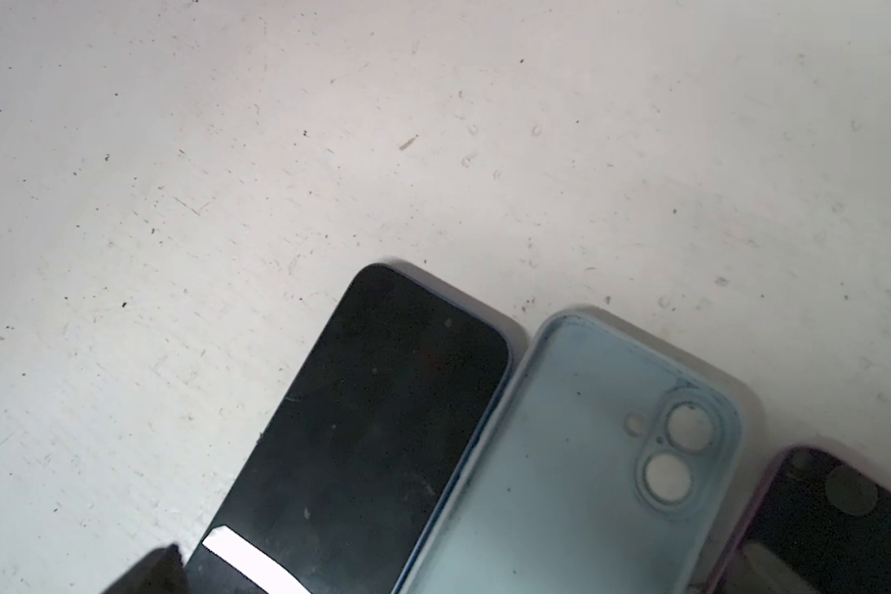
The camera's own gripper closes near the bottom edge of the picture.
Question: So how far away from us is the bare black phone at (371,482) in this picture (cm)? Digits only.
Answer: 19.5

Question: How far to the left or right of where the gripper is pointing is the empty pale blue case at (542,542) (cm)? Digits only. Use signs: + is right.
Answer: 3.0

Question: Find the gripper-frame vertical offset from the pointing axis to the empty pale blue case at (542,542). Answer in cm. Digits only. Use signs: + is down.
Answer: 7.6

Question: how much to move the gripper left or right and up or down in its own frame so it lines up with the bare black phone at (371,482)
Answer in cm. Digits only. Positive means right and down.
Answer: (-2.9, 6.7)

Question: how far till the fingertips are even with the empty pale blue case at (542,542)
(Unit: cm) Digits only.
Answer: 6.4

